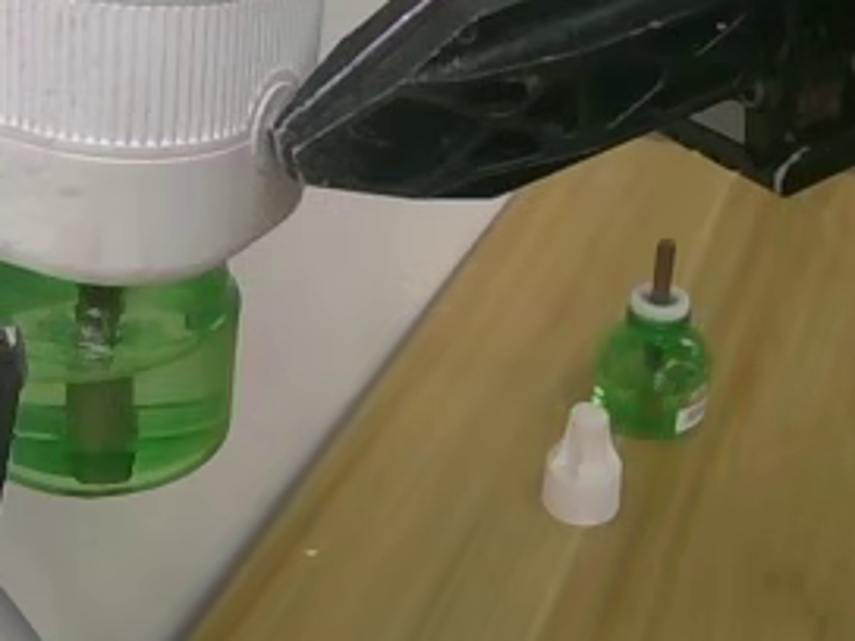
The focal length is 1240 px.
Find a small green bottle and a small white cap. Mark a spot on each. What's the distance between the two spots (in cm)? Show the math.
Small green bottle: pixel (655, 350), depth ~ 44.8 cm
Small white cap: pixel (586, 476), depth ~ 42.5 cm
Difference in the image plane ~ 5.1 cm
Depth difference = 44.8 - 42.5 = 2.3 cm
Distance = sqrt(difference in the image plane**2 + depth difference**2) = sqrt(5.1**2 + 2.3**2) = 5.6 cm
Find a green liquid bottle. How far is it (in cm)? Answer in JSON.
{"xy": [124, 406], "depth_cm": 17.4}
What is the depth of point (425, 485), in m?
0.457
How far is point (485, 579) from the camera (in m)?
0.415
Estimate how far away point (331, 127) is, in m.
0.151
